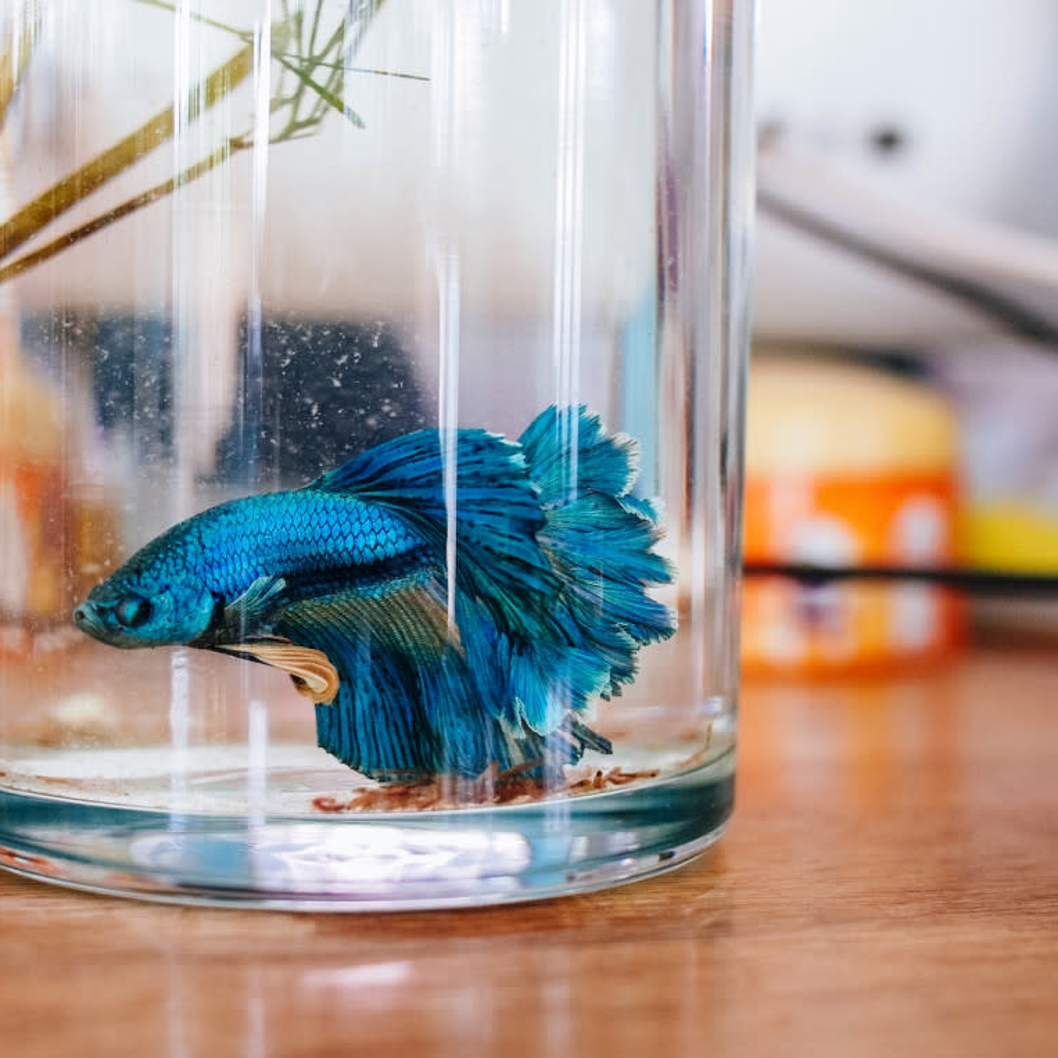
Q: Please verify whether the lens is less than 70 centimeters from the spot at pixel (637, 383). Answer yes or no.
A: Yes
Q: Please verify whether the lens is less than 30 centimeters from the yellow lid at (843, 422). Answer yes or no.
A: No
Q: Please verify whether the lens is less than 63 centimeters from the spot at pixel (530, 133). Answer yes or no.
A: Yes
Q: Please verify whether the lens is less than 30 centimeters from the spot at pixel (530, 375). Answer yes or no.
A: No
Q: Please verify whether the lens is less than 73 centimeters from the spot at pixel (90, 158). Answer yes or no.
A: Yes
